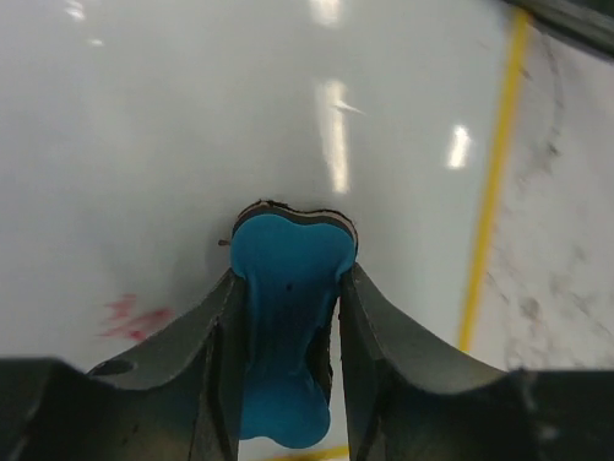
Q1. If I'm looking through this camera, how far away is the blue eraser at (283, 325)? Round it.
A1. 13 cm

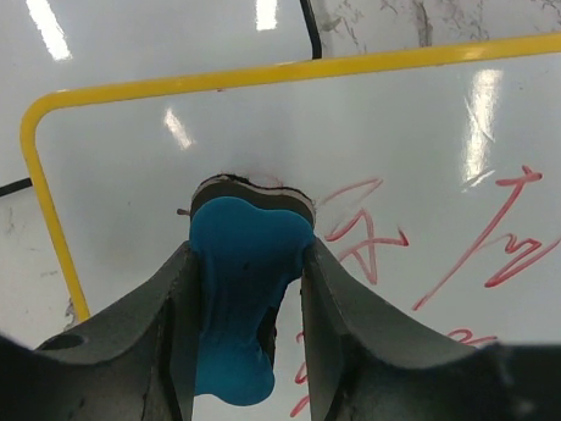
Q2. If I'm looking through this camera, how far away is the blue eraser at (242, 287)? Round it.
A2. 13 cm

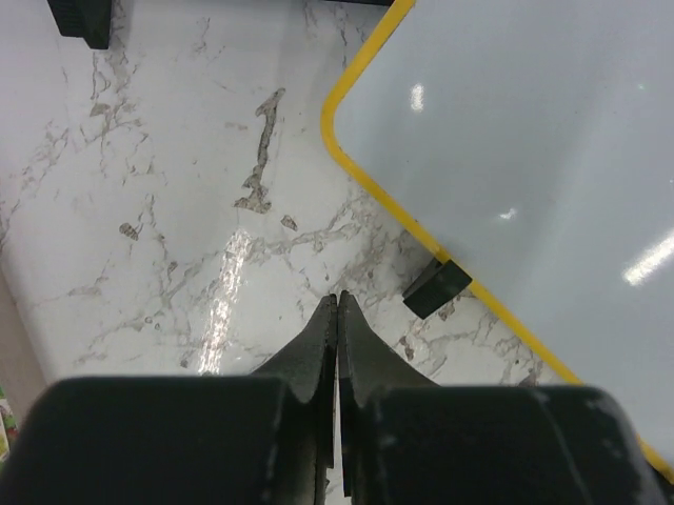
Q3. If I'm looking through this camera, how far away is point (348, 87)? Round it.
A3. 16 cm

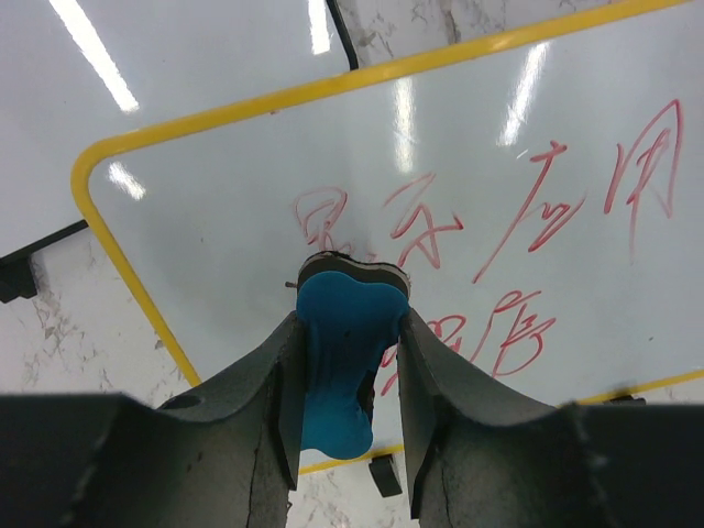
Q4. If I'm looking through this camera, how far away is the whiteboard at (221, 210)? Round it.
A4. 17 cm

